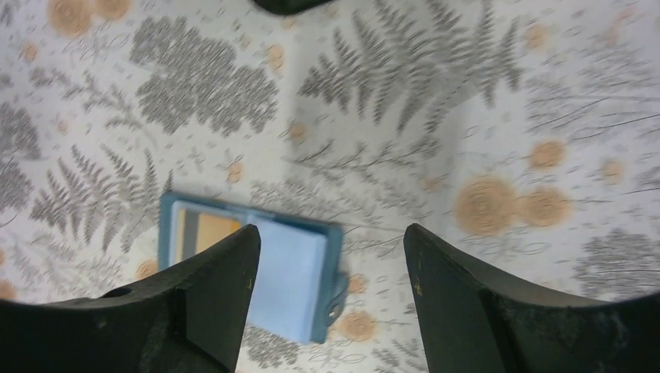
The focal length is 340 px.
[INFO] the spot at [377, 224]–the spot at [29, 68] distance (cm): 32.7
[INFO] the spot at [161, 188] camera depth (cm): 28.9
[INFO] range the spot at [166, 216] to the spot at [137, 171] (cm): 4.9
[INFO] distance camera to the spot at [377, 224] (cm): 26.6
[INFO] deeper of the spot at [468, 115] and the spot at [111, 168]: spot at [111, 168]
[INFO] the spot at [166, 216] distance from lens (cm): 28.2
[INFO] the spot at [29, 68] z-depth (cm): 28.8
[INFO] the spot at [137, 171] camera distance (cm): 29.0
